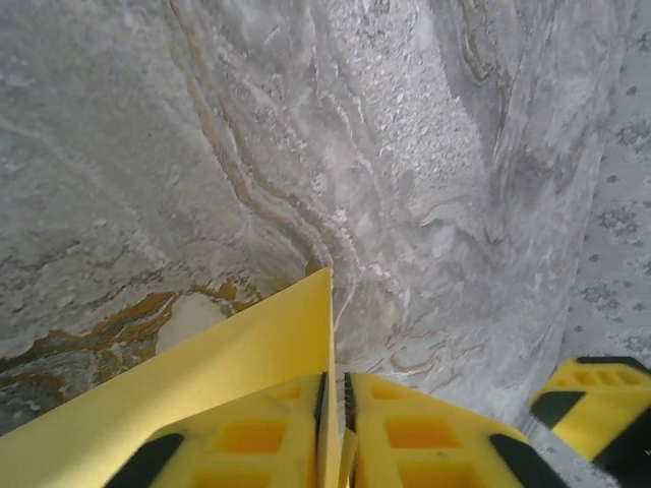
the depth at the spot at column 170, row 307?
A. 14 cm
B. 9 cm
C. 6 cm
D. 21 cm
-> B
how far is it the spot at column 396, row 398 to the spot at column 363, row 160
A. 5 cm
B. 8 cm
-> B
Let me know the depth of the spot at column 524, row 221.
A. 30 cm
B. 15 cm
C. 125 cm
D. 61 cm
-> A
Check: the spot at column 363, row 160 nearer than 6 cm to camera?
A. Yes
B. No
-> B
How far from the camera would you say the spot at column 199, row 378 is?
A. 10 cm
B. 6 cm
C. 16 cm
-> A
what's the real distance the spot at column 524, row 221 to the spot at column 46, row 168
A. 30 cm
B. 76 cm
C. 48 cm
-> A
